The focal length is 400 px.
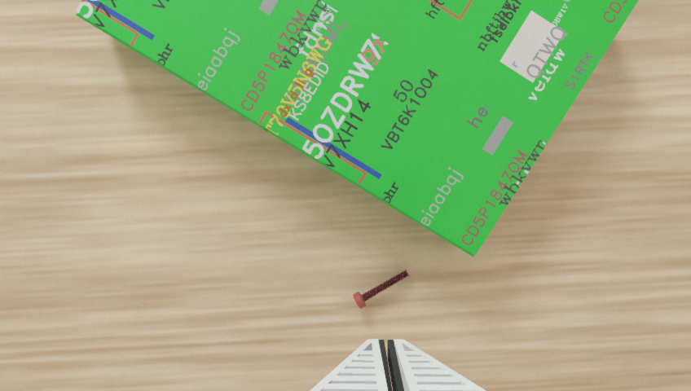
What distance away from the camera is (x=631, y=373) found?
0.642 ft

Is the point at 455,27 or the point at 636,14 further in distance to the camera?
the point at 636,14

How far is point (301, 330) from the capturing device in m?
0.191

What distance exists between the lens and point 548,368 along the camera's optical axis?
0.195 meters

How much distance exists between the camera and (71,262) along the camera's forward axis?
0.187 meters

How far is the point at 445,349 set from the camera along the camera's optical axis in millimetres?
193

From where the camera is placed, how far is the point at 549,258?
19.0 centimetres

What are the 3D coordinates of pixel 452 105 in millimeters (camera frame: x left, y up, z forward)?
(-43, 36, 160)

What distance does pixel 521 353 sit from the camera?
7.63 inches

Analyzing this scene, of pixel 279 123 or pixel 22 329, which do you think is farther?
pixel 22 329

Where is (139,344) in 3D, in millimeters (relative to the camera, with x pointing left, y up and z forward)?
(99, -72, 190)

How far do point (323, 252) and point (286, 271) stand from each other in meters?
0.020

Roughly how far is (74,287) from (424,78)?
0.186 meters

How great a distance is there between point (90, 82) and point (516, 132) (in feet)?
0.619

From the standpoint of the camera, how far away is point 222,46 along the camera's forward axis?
0.157 m

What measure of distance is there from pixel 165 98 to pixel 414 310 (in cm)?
15.4
